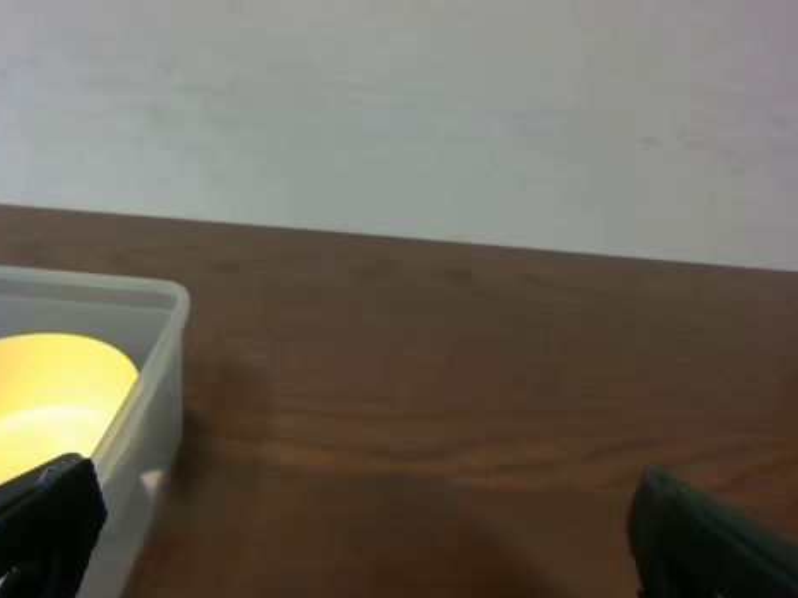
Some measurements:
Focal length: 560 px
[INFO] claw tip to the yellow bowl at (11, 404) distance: 10.5 in
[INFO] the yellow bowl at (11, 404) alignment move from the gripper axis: left by 7.2 in and down by 3.8 in
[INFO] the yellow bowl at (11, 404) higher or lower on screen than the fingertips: higher
